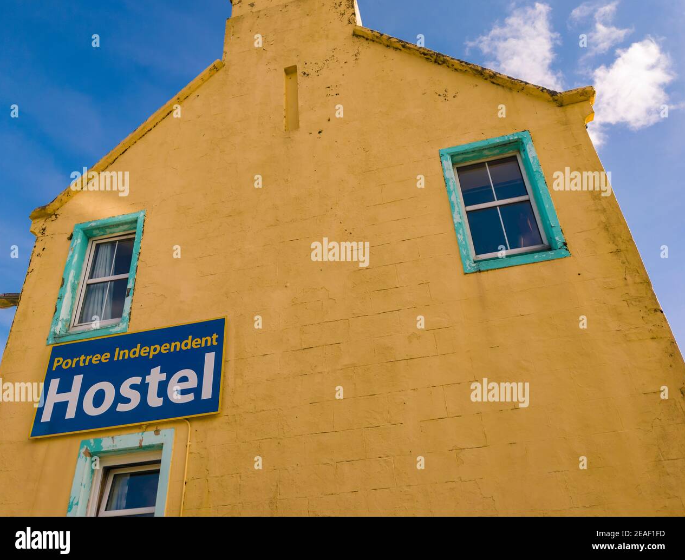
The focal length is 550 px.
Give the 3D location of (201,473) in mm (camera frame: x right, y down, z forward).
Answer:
(-1498, 2055, 5867)

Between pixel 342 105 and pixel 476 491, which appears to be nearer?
pixel 476 491

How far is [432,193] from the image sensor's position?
6883 mm

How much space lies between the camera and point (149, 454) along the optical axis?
20.3 feet

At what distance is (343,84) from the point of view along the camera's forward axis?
822 cm

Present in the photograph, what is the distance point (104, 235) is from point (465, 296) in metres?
5.39

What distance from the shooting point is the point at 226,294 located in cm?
694

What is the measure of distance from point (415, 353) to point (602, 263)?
2.24 meters

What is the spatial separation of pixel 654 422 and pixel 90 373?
20.1 ft

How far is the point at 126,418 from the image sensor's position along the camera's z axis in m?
6.29

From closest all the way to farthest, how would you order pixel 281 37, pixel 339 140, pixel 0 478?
pixel 0 478 → pixel 339 140 → pixel 281 37

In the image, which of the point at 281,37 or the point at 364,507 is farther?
the point at 281,37

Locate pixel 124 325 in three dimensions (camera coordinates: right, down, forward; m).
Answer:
(-2.76, 0.58, 6.98)

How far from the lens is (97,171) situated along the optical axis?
28.3 ft

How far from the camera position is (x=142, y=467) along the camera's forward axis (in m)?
6.27

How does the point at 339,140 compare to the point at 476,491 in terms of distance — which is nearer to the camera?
the point at 476,491

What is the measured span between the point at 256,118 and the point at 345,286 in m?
3.37

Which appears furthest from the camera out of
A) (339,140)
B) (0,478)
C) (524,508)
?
(339,140)

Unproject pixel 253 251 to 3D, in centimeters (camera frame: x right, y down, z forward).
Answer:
(-116, -37, 717)

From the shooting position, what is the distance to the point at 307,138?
7.86 meters

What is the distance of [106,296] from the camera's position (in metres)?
7.61

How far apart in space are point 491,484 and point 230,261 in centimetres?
410

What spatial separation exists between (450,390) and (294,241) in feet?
9.07
